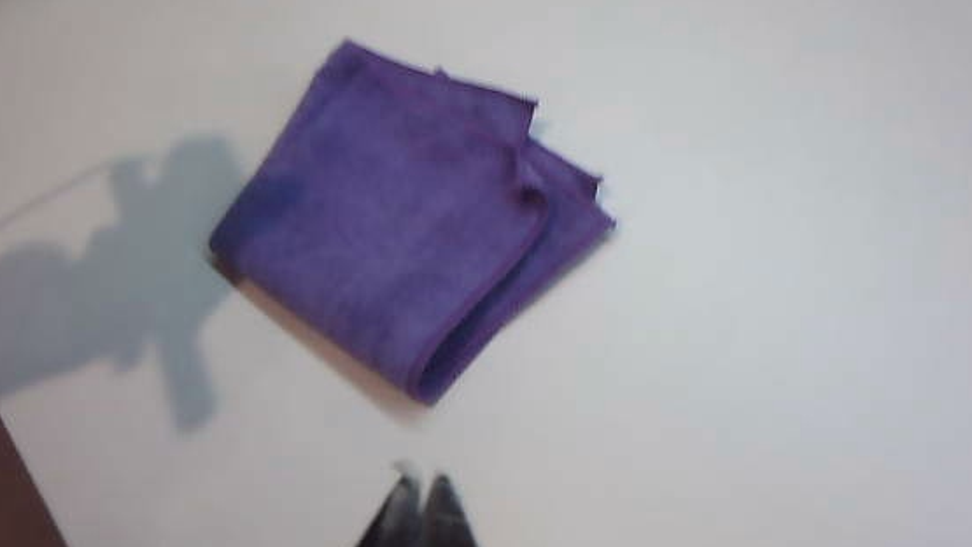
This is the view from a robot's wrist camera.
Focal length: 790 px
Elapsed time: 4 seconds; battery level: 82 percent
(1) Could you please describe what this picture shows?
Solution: The picture shows a folded purple cloth lying on a pale surface, with the dark tips of a gripper at the bottom edge and a grey shadow at the left.
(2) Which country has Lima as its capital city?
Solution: Peru
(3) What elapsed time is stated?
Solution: The stated elapsed time is 4 seconds.
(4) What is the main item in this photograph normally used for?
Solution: It is normally used for wiping or cleaning surfaces.
(5) Would a 7.1 centimeters slot accommodate the cloth at x=408, y=214 widthwise? Write 1 for yes and 0 for no.
Solution: 0
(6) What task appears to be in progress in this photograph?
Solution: A gripper appears to be handling or folding a cloth.
